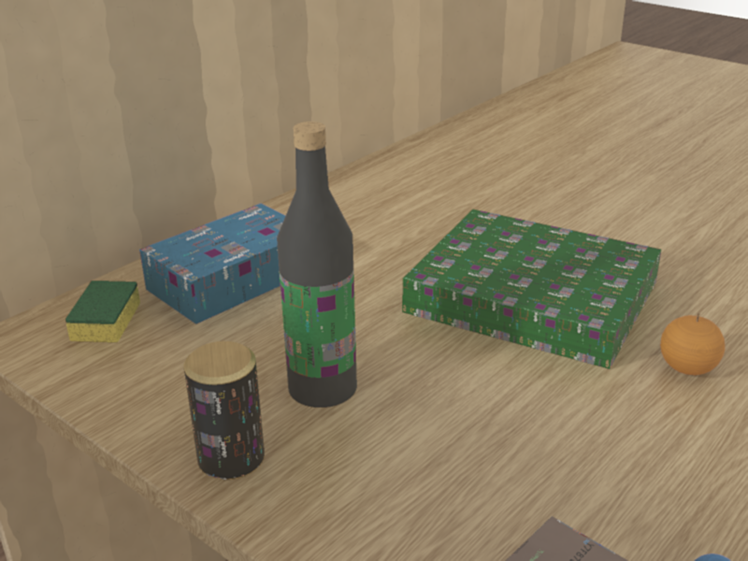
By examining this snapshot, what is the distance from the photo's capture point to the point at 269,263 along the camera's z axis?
1157 mm

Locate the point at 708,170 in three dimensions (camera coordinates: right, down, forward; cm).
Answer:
(55.1, -18.1, 149.3)

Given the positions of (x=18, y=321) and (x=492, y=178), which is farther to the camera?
(x=492, y=178)

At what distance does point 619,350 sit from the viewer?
1.045 m

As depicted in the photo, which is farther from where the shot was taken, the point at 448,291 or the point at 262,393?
the point at 448,291

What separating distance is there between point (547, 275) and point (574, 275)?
0.033m

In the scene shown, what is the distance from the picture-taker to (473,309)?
1.071m

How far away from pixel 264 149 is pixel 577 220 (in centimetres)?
48.2

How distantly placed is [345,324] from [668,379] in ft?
1.206

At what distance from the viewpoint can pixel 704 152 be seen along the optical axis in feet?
5.113

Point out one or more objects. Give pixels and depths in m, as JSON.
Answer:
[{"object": "box", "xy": [216, 264], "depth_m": 1.115}]

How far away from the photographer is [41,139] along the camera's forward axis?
1.083m

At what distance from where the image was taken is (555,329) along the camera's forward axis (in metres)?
1.028

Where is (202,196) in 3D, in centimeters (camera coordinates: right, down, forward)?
(-24.8, -12.1, 130.9)

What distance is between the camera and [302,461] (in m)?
0.893

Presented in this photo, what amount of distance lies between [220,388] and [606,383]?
43.5 centimetres

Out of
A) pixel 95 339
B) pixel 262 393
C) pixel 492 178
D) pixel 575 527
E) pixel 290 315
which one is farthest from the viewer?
pixel 492 178

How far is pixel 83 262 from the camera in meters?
1.187
